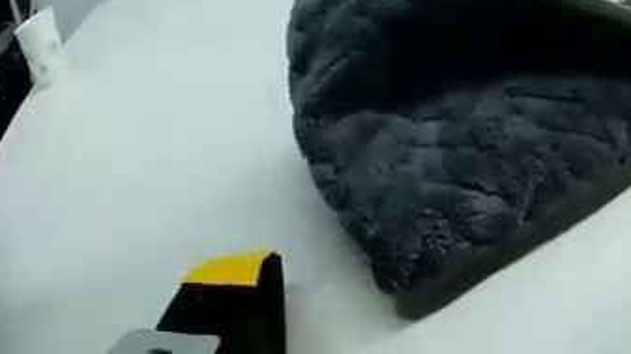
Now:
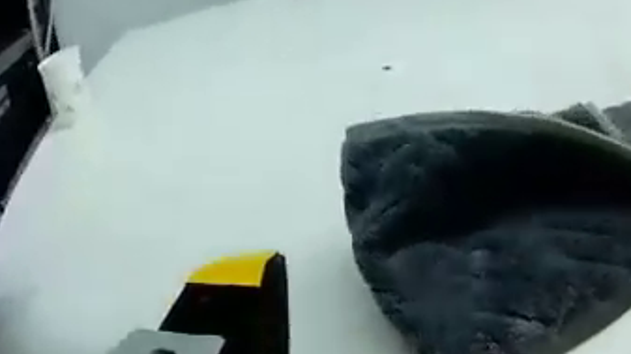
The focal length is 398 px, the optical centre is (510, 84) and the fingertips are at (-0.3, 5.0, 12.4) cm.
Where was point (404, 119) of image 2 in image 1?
out of view
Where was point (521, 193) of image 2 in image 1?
[481, 56]
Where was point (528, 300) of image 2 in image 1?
[488, 171]
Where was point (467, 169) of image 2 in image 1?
[417, 17]
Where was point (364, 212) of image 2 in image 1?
[306, 76]
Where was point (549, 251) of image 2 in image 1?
[513, 119]
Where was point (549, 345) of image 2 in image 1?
[515, 231]
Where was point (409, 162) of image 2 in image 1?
[354, 13]
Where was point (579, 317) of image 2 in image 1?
[551, 198]
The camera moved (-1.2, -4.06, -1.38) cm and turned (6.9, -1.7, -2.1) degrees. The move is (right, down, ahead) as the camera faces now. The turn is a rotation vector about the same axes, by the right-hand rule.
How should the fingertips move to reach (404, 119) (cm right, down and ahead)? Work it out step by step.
In image 1: out of view, so can't triangulate
Estimated depth ≈ 15.9 cm
Right of the camera = (x − centre x) × depth / focal length = (404 − 510) × 15.9 / 398 = -4.2 cm
Down from the camera = (y − centre y) × depth / focal length = (119 − 84) × 15.9 / 398 = 1.4 cm
Offset = (right, down, depth) − fingertips = (-4.2, 1.4, 15.9) − (-0.3, 5.0, 12.4) = (-3.9, -3.6, 3.5) cm
If I closed now, would that point be between the fingertips? no
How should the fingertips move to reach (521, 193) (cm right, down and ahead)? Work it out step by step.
In image 1: (481, 56)
Lens distortion: small
Corrected for the turn = (481, 56) rotated by (-6.9, 1.7, 2.1) degrees = (493, 103)
Disparity in y = 103 − 193 = -90 px
Pixels from centre = 103 − 84 = 19 px
Depth = (focal length × move down − pixels from centre × move ahead) / disparity = (398 × (-4.06) − 19 × (-1.38)) / (-90) = (-1615.88 − (-26.22)) / (-90) = -1589.66 / (-90) = 17.7 cm
Right of the camera ≈ 0.5 cm
Down from the camera ≈ 5.0 cm
Offset = (right, down, depth) − fingertips = (0.5, 5.0, 17.7) − (-0.3, 5.0, 12.4) = (0.8, 0.0, 5.3) cm
If I closed now, would that point be between the fingertips? no
